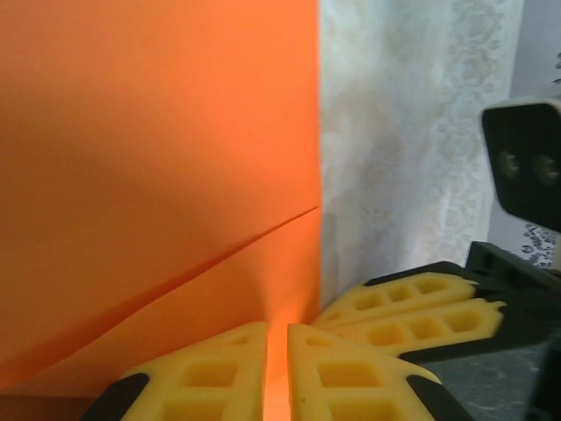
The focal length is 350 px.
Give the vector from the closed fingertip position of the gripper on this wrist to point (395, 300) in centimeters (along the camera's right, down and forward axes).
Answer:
(3.9, -0.6, 1.8)

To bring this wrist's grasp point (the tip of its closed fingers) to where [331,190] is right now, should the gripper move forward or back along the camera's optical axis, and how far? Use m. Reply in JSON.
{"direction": "forward", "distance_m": 0.027}

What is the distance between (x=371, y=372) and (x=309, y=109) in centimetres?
7.0

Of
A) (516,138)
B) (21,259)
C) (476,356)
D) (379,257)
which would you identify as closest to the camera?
(21,259)

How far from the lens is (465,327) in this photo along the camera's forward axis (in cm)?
8.8

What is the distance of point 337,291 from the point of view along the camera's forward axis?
0.454ft

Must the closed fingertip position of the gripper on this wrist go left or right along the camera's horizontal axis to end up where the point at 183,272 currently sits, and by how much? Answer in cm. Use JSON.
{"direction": "left", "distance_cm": 2.0}

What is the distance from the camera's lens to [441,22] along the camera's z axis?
7.16 inches

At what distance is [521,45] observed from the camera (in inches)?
18.55

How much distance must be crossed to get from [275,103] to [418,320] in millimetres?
68

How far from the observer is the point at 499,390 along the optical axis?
7.6 cm

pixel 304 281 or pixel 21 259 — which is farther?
pixel 304 281

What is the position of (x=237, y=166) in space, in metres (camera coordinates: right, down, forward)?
(-0.009, -0.011, 0.080)

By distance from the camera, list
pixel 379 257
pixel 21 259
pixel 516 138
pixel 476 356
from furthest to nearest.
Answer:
pixel 379 257, pixel 516 138, pixel 476 356, pixel 21 259

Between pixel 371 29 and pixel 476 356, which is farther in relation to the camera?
pixel 371 29

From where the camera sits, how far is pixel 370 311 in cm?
10.5

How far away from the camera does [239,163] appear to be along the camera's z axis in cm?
8.0

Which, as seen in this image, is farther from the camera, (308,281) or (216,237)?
(308,281)

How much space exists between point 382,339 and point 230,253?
0.05 meters

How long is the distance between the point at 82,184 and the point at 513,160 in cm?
12.0

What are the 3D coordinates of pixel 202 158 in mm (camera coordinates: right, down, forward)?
(-15, -11, 72)

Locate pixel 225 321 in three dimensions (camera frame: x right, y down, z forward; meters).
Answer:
(-0.012, 0.027, 0.086)

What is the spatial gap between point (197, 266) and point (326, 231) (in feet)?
0.19

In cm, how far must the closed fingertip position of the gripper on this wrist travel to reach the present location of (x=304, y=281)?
2.3

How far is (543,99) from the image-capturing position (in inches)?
3.61

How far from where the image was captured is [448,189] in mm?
251

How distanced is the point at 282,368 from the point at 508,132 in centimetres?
10.2
